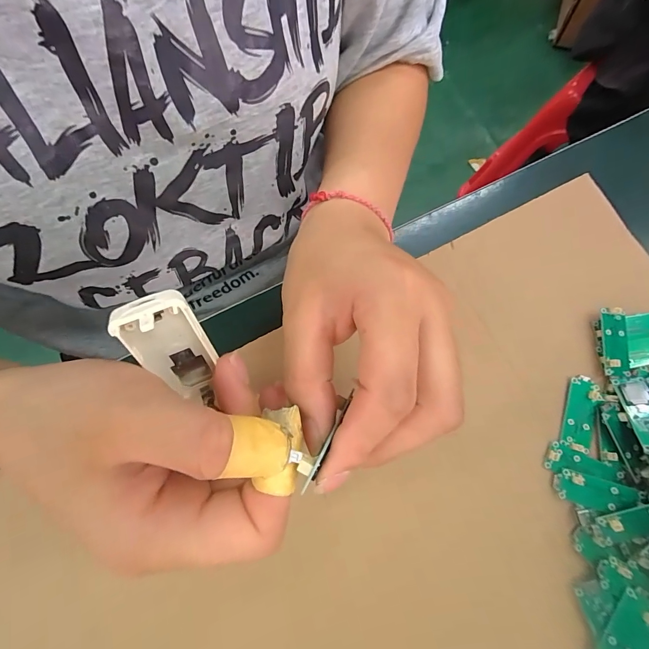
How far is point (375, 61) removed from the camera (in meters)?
0.24

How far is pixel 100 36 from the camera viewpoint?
0.411 feet

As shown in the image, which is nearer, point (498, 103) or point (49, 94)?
point (49, 94)

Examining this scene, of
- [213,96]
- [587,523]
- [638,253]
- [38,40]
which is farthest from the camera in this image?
[638,253]

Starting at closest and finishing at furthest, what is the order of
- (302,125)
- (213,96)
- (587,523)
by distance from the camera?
(213,96)
(302,125)
(587,523)

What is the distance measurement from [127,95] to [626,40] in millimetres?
820

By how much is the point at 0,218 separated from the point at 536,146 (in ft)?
3.36

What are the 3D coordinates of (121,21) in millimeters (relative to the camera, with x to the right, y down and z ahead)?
(-71, -106, 125)

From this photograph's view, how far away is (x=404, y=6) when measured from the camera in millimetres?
221

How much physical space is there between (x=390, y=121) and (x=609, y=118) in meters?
0.62

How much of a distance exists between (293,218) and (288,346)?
0.16 meters

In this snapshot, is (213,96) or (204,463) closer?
(204,463)

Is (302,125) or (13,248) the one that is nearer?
(13,248)

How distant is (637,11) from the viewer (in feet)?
1.86

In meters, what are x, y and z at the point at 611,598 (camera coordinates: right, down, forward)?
(0.168, 0.160, 0.208)

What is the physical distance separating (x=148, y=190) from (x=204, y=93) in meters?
0.06

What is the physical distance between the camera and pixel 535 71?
125.2 cm

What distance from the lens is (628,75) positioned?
22.96 inches

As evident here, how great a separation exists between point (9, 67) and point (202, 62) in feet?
0.23

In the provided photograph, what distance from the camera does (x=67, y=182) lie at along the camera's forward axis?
0.16 metres

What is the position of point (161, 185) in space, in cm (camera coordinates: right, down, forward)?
(-8.4, -7.1, 18.2)

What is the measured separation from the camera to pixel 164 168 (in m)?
0.18

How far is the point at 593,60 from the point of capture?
651 millimetres
